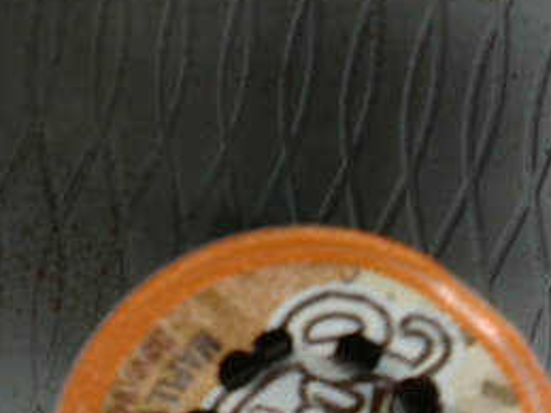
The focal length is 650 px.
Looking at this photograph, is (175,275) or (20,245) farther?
(20,245)

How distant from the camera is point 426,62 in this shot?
103 mm

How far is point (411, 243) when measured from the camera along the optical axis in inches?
4.18

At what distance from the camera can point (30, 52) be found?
100 millimetres

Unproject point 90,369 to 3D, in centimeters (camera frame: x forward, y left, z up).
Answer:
(6.2, 1.7, -1.5)

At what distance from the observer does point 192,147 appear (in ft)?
0.339

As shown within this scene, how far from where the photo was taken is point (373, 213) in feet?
0.346

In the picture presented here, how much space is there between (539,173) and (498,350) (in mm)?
51

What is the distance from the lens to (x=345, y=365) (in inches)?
2.60

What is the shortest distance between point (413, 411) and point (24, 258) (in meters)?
0.067

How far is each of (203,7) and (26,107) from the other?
0.031 metres

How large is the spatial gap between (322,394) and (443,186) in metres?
0.050

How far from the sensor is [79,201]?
104 millimetres

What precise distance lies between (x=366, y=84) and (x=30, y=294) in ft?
0.208

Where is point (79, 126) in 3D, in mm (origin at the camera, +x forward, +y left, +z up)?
(102, 31, 13)

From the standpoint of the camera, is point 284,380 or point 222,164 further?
point 222,164

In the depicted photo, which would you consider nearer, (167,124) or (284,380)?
(284,380)

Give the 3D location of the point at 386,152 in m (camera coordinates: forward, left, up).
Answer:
(0.104, -0.018, 0.009)

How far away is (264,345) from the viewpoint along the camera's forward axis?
6.5 centimetres

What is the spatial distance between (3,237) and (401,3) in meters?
0.073

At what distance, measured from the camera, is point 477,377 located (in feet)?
0.209
